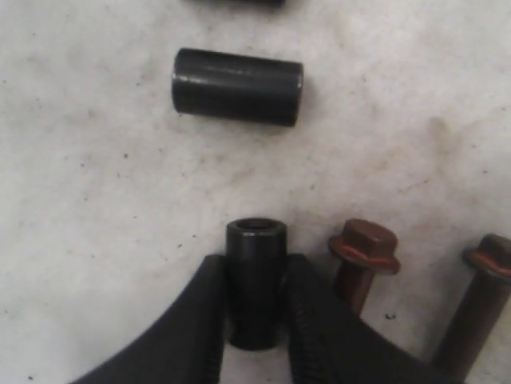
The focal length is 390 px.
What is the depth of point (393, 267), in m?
0.11
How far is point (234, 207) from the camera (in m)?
0.12
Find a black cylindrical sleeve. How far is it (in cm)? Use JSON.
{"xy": [255, 249], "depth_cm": 10.4}
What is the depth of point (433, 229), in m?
0.12
